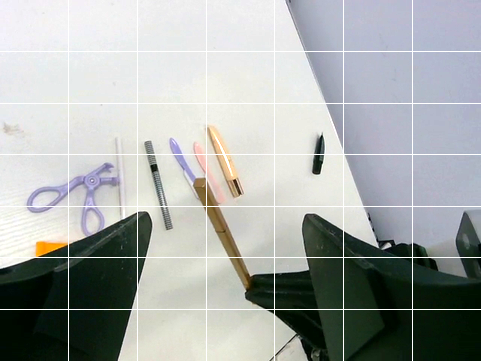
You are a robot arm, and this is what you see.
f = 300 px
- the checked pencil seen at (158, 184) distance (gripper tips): 283 millimeters.
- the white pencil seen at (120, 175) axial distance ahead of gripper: 172 millimeters.
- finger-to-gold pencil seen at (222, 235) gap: 26 millimeters.
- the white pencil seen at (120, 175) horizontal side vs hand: Left.
